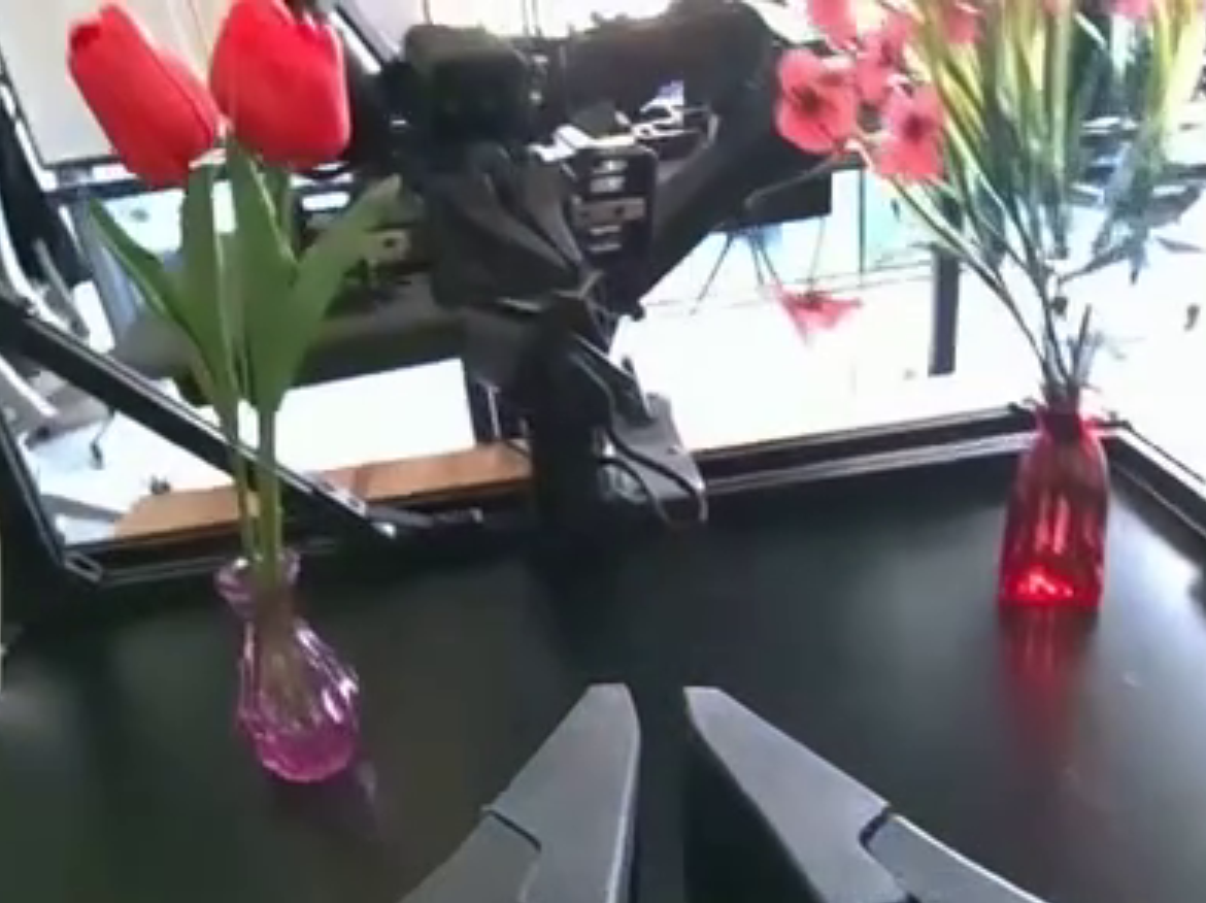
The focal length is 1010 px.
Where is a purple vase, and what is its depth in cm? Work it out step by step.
Location: (295, 678)
Endpoints: (239, 676), (342, 659)
Apparent size = √((342 - 239)² + (676 - 659)²) = 104 px
Actual size ≈ 4.8 cm
Depth = focal length × actual size / apparent size = 1010 × 4.8 / 104 = 46.6 cm
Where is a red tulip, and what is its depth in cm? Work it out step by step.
Location: (143, 94)
Endpoints: (99, 120), (184, 69)
Apparent size = √((184 - 99)² + (120 - 69)²) = 99 px
Actual size ≈ 2.9 cm
Depth = focal length × actual size / apparent size = 1010 × 2.9 / 99 = 29.6 cm
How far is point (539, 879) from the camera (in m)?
0.07
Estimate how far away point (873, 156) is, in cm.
37.2
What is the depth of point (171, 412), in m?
0.62
